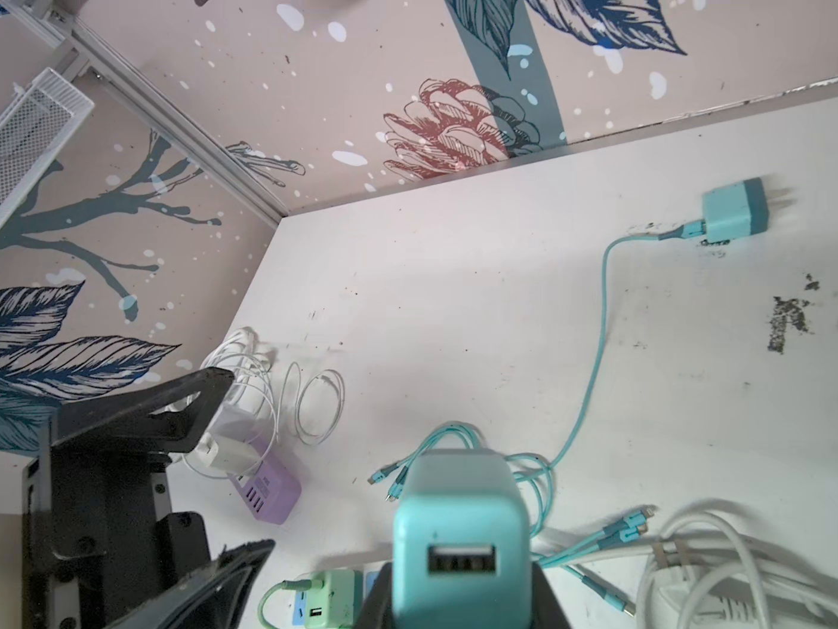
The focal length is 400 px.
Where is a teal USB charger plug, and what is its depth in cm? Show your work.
Position in the image: (460, 588)
Edge pixels: (393, 582), (531, 583)
Size in the image = sqrt((531 - 393)**2 + (583 - 582)**2) = 138 px
Actual size ~ 2.5 cm
Depth = focal length * actual size / size in the image = 400 * 2.5 / 138 = 7.2 cm
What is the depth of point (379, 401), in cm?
49.2
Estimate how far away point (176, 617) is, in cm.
15.8
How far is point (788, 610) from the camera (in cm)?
25.2
